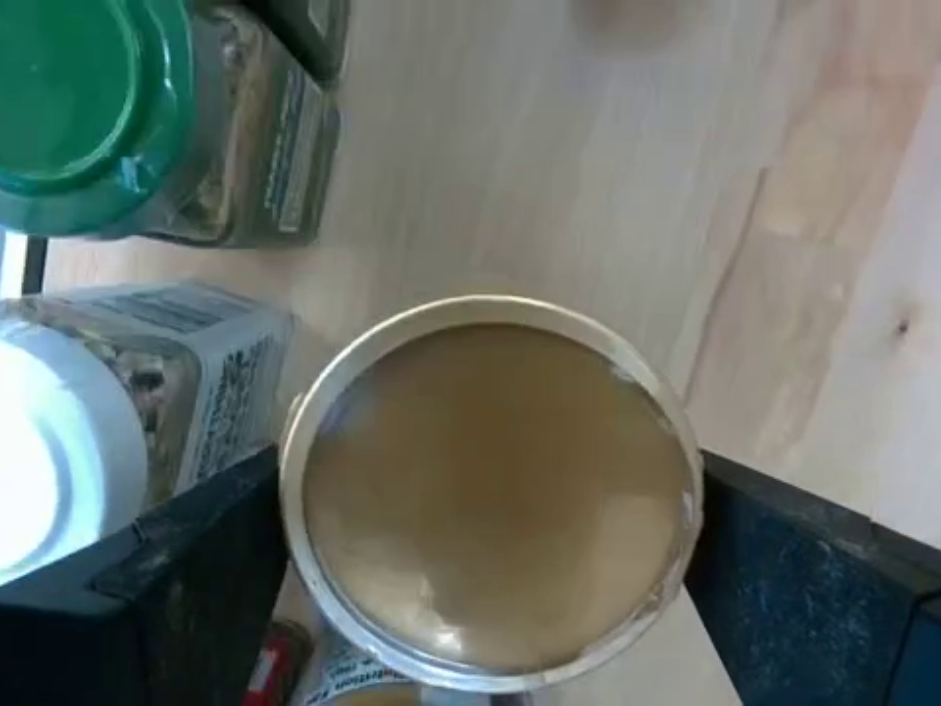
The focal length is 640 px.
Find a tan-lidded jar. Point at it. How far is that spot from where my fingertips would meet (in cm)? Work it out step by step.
Where the fingertips would meet: pixel (476, 469), depth ~ 11.0 cm
Tan-lidded jar: pixel (495, 459), depth ~ 8.7 cm
Forward = object depth - fingertip depth = 8.7 - 11.0 = -2.3 cm
Right of the fingertips ~ 0.0 cm
Down from the fingertips ~ -0.5 cm
Straight-line distance = sqrt(forward**2 + right**2 + down**2) = sqrt((-2.3)**2 + 0.0**2 + (-0.5)**2) = 2.4 cm
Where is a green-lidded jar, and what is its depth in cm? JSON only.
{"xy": [114, 118], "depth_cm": 8.2}
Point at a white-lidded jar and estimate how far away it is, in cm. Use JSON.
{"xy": [2, 457], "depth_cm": 8.8}
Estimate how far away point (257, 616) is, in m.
0.086
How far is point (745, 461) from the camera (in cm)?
23.6
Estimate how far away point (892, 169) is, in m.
0.215
